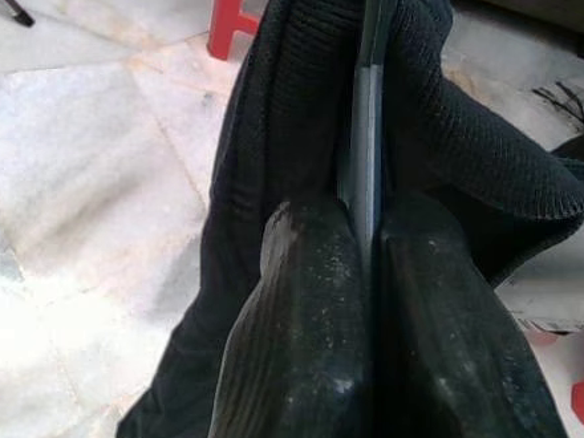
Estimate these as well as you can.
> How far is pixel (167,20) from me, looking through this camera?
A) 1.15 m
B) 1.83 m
A
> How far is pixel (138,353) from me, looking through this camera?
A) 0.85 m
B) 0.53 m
A
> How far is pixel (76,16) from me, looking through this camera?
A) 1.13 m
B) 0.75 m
A
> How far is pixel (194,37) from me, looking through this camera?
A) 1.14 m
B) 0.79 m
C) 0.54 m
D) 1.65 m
A
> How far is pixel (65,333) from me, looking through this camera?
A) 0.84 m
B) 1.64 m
A
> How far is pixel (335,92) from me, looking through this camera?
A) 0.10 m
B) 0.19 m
A
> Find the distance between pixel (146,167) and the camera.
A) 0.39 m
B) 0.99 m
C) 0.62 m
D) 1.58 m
B
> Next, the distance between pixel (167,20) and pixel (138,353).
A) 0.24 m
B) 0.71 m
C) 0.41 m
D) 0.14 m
B
